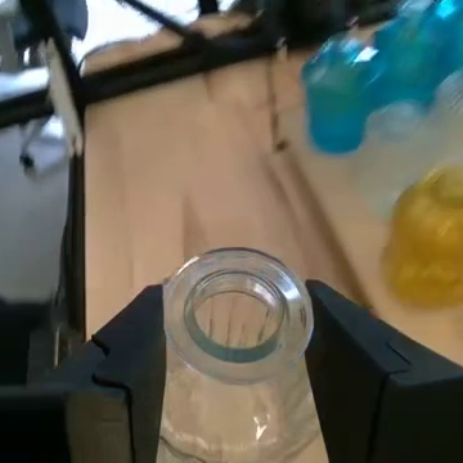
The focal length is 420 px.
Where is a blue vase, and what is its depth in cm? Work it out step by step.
Location: (340, 72)
Edges: (338, 36), (338, 153)
Apparent span = 153 - 36 = 117 px
Physical span ≈ 10.4 cm
Distance = focal length × physical span / apparent span = 420 × 10.4 / 117 = 37.3 cm
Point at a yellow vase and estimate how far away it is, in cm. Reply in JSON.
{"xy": [448, 220], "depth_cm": 23.7}
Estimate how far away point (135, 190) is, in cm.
50.1
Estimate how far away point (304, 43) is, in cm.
62.0
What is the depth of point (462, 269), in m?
0.254
